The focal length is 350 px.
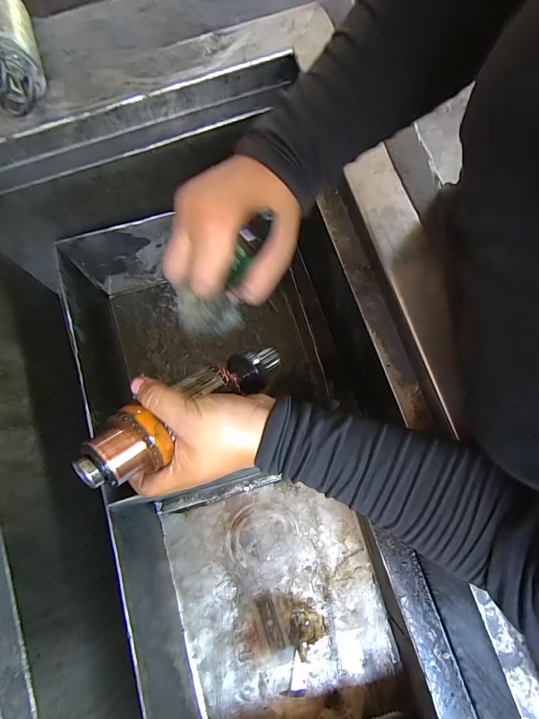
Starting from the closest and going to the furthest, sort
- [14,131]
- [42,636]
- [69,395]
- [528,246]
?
[528,246] < [42,636] < [14,131] < [69,395]

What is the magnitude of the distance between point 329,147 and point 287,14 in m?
0.28

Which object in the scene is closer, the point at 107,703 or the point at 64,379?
the point at 107,703

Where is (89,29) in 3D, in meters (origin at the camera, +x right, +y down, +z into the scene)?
(-0.179, -0.324, 0.477)

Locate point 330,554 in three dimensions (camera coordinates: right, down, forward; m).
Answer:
(0.083, 0.268, 0.419)

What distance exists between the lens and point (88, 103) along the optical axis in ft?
1.45

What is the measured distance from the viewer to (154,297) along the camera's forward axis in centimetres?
58.8

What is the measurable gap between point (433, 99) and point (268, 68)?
23.7 cm

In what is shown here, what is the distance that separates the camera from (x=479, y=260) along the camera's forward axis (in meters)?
0.19

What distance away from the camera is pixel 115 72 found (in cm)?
45.5

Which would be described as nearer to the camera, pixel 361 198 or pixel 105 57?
pixel 361 198

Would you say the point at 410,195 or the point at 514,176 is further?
the point at 410,195

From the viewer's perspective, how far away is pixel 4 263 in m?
0.53

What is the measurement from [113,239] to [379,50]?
0.37 metres

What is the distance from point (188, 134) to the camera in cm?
46.1

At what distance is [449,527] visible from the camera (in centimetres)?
19.4

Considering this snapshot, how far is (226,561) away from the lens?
434 mm

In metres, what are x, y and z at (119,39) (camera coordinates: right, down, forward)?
(-0.148, -0.315, 0.471)

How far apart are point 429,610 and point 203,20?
72.9cm

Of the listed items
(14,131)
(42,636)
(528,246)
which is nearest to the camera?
(528,246)

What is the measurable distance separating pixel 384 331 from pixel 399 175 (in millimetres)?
149

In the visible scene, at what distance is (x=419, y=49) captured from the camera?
25.0 centimetres

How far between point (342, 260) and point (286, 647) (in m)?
0.47
